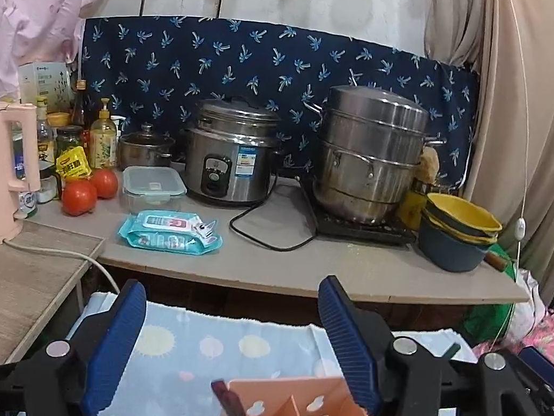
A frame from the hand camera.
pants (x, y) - Not found
counter visible - Y
the rice cooker at column 235, row 153 - width - 24.0 centimetres
light blue patterned cloth (x, y) - column 176, row 346
